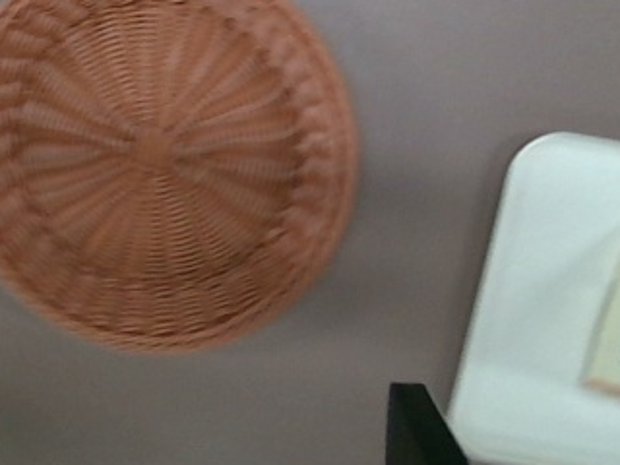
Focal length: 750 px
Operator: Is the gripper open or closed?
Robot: Can't tell; only a dark tip is visible
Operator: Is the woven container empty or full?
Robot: The woven container is empty.
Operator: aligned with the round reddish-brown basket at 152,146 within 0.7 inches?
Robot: No.
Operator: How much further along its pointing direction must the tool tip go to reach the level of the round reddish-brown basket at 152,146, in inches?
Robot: 16.1 inches from the fingertips.
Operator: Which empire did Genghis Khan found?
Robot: The Mongol Empire
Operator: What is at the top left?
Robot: A round wicker basket
